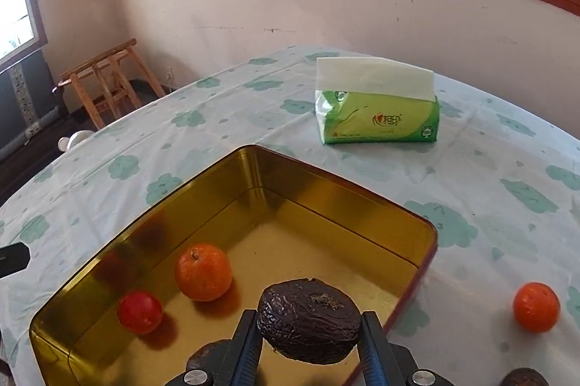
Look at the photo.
Prompt: Now find how far the red tomato @ x=139, y=311 is from the green tissue pack @ x=376, y=114. Reply in plain English.
Response: As the crow flies, the green tissue pack @ x=376, y=114 to the red tomato @ x=139, y=311 is 28.3cm.

Prompt: Estimate the true distance between the gold-lined red tin @ x=331, y=205 and the dark wrinkled fruit @ x=306, y=308. Reply in plain English.
Response: The 3D distance between the gold-lined red tin @ x=331, y=205 and the dark wrinkled fruit @ x=306, y=308 comes to 14.4cm.

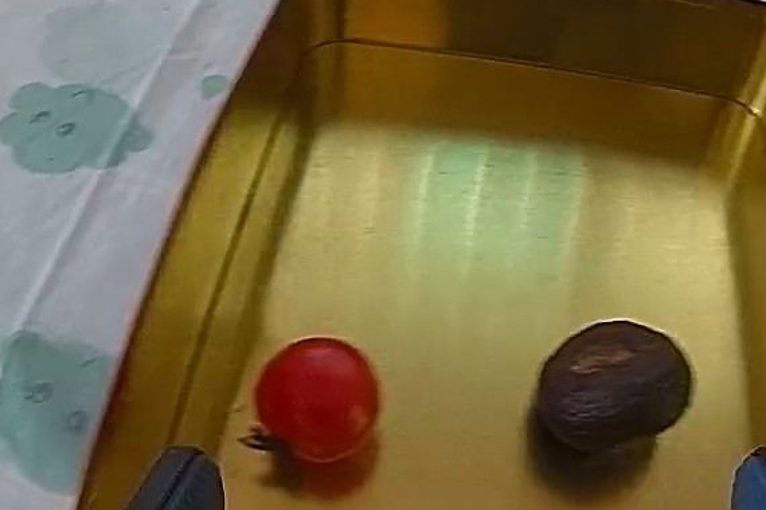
Prompt: Now find how far the dark brown fruit @ x=614, y=385 is from the red tomato @ x=319, y=399. Reply in plain English.
Response: As the crow flies, the red tomato @ x=319, y=399 to the dark brown fruit @ x=614, y=385 is 7.1cm.

